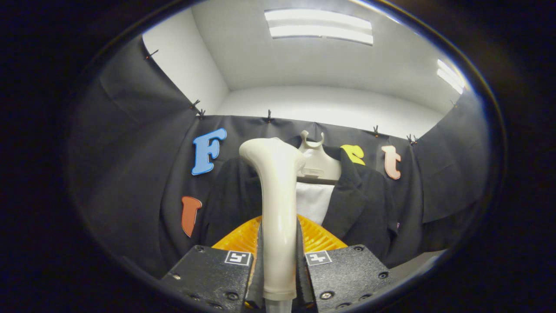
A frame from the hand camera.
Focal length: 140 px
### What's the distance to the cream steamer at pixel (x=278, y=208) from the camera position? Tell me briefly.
Roughly 4.3 in.

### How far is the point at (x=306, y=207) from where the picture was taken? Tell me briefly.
Approximately 9.6 in.

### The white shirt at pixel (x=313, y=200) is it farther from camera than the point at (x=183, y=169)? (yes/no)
No

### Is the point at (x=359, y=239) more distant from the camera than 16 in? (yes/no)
No

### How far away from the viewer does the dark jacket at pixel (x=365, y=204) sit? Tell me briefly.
Looks like 9.0 in.

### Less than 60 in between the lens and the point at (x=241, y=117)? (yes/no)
Yes

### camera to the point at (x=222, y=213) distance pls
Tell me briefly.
The point at (x=222, y=213) sits about 9.1 in away.

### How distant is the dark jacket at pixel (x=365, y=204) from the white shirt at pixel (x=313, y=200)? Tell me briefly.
Close to 4.1 in.

